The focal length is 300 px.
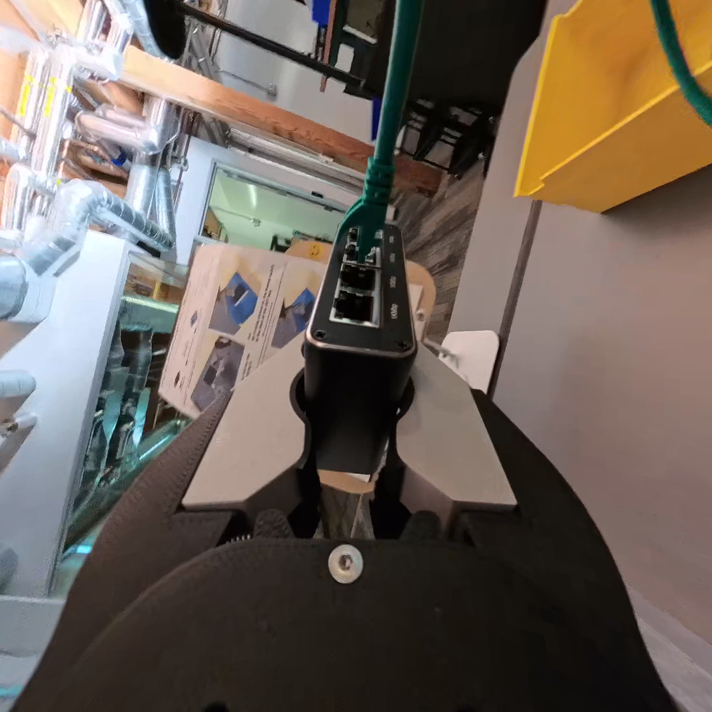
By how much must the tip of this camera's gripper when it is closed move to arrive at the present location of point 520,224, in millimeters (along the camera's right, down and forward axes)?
(258, -191, 314)

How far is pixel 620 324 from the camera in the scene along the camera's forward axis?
28.9 centimetres

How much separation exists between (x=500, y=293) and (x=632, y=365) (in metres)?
0.232

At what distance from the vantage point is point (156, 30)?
1.355 metres

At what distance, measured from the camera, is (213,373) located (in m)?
0.467

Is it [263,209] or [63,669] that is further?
[263,209]

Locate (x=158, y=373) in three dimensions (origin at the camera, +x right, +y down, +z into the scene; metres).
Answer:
(-3.302, 0.301, 4.996)

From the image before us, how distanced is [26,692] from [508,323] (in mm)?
492

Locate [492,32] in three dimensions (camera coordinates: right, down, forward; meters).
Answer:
(0.332, -0.786, 0.726)

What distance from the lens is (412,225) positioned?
134.01 inches

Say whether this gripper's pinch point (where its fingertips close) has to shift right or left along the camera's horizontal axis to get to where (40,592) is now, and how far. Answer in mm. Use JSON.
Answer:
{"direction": "left", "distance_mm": 2484}

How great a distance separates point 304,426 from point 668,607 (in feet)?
1.023

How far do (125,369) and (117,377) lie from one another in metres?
0.112

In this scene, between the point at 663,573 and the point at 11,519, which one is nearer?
the point at 663,573

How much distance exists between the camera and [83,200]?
6.964 ft

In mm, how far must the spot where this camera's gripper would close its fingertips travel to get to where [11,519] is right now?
3630

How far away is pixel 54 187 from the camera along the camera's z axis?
82.55 inches

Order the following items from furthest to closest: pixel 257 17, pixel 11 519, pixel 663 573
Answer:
pixel 257 17 > pixel 11 519 > pixel 663 573

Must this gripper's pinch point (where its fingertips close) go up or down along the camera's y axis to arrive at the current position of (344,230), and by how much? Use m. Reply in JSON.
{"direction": "up", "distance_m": 0.031}

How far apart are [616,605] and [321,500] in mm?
5023

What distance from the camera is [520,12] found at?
2.378 ft

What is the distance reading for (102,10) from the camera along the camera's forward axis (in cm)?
211.1

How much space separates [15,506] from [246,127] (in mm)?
3606

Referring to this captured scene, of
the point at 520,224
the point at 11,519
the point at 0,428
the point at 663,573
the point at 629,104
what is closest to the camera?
the point at 663,573

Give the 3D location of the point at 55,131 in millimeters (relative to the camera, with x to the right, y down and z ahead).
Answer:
(-2030, -1518, 2020)

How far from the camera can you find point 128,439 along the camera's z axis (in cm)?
373.6

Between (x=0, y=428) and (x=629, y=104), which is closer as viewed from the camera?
(x=629, y=104)
